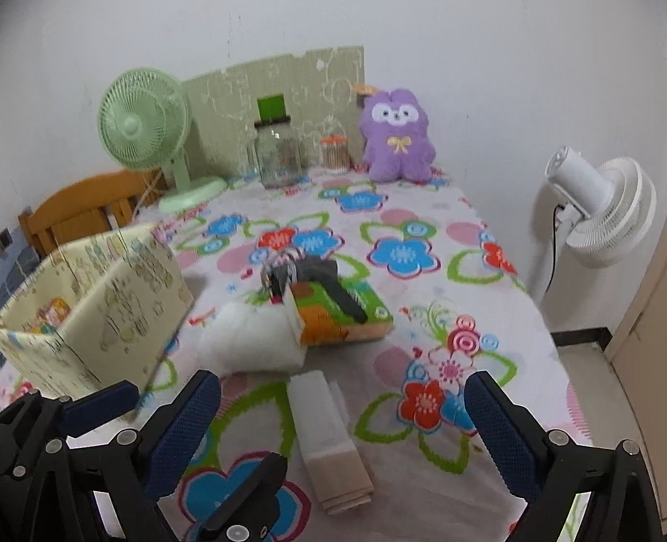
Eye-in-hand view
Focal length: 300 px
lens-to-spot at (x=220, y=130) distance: 0.639 m
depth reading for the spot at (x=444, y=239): 0.347 m
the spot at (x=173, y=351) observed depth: 0.241 m
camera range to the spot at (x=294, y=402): 0.179 m
